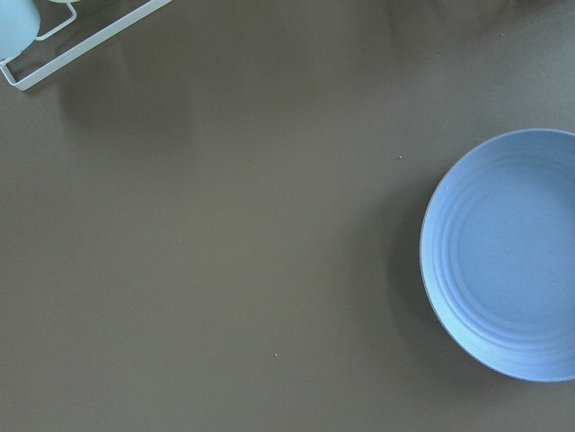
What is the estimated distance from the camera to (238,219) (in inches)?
15.61

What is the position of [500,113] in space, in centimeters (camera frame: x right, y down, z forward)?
(20.8, -10.2, 40.9)

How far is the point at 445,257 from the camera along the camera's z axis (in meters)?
0.393

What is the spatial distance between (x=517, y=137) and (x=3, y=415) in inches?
21.10

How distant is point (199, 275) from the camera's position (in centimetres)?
39.2

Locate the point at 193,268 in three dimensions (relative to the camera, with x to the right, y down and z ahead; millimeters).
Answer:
(-89, 47, 393)

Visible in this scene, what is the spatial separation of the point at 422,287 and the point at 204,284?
206mm

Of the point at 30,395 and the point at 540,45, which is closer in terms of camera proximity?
the point at 30,395

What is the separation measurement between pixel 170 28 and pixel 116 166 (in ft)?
0.476

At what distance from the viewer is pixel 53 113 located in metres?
0.400

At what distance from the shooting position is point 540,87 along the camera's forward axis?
0.411 m

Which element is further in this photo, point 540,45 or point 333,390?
point 540,45

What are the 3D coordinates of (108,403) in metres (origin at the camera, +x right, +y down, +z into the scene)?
(-0.165, 0.170, 0.383)

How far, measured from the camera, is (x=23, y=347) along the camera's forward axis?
15.17 inches

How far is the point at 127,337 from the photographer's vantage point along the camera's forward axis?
38.7 centimetres

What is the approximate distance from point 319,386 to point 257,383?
57 mm

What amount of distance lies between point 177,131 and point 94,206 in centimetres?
10.5

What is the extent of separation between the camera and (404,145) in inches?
15.93

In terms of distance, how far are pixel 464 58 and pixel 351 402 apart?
1.144 ft

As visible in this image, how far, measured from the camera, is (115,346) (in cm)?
38.7
